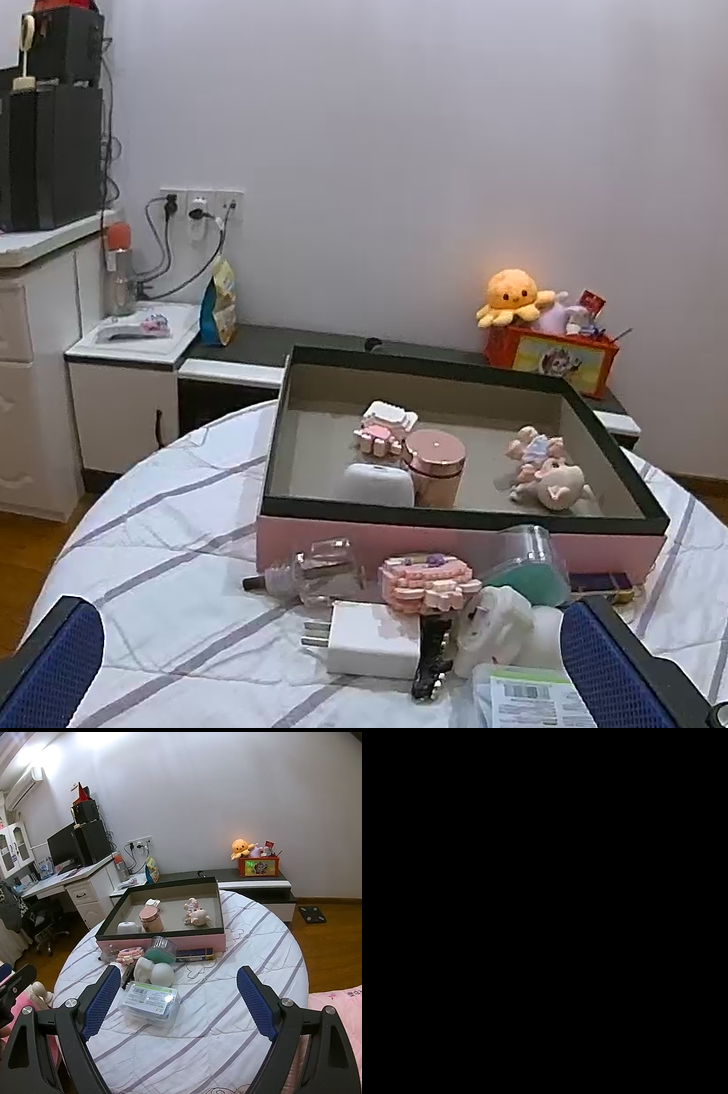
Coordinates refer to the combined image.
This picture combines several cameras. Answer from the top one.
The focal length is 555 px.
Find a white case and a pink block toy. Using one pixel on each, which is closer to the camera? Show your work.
White case: at (376, 485), depth ≈ 33.9 cm
Pink block toy: at (424, 583), depth ≈ 28.4 cm
Compare the depths: 28.4 < 33.9
Answer: pink block toy
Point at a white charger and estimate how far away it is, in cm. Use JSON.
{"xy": [366, 638], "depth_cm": 27.7}
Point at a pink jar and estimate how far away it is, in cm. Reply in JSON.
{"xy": [435, 465], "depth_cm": 36.6}
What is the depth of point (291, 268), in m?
1.485
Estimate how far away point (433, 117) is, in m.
1.247
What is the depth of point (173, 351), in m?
1.280
